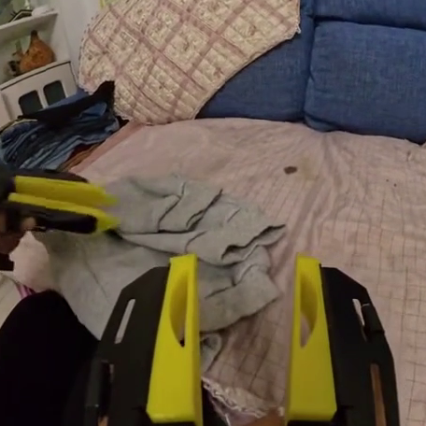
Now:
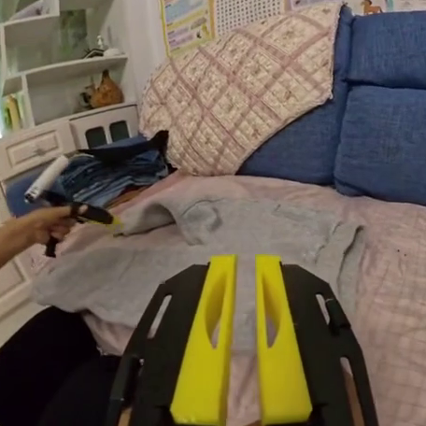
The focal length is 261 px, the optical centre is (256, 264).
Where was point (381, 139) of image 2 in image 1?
[356, 74]
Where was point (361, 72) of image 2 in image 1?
[330, 8]
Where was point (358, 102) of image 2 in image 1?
[328, 37]
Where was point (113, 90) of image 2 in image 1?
[43, 50]
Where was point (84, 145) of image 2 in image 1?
[18, 113]
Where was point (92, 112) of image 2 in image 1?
[23, 77]
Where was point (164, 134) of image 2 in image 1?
[110, 84]
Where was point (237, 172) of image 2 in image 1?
[198, 115]
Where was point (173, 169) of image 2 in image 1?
[124, 121]
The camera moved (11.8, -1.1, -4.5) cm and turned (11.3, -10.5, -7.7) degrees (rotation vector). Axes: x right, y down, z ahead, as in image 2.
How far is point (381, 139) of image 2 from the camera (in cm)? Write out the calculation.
In image 1: (356, 74)
Lens distortion: too large to triangulate
Depth ≈ 80.3 cm
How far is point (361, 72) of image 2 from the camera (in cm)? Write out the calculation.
In image 1: (330, 8)
Lens distortion: too large to triangulate
Depth ≈ 84.4 cm
